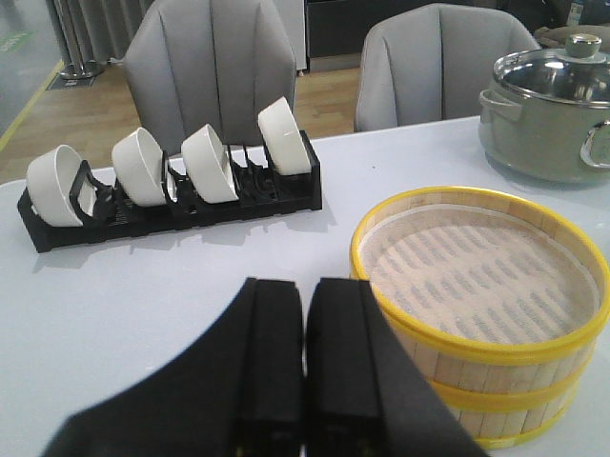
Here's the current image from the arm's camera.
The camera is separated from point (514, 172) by 0.76 meters.
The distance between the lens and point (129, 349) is 0.51 meters.
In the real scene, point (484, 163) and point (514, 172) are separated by 0.05 meters, point to point.
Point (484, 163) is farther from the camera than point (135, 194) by 0.15 meters.
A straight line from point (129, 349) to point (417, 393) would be 0.49 meters long.
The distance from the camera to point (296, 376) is 0.08 meters.
